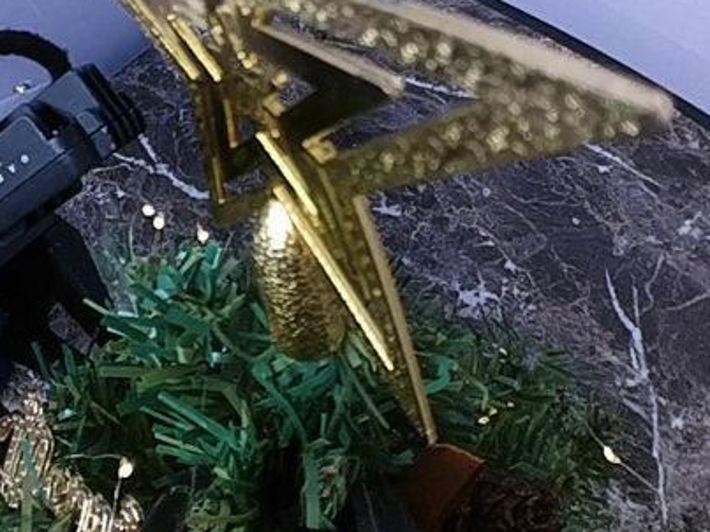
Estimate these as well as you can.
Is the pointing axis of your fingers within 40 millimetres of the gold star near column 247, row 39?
no
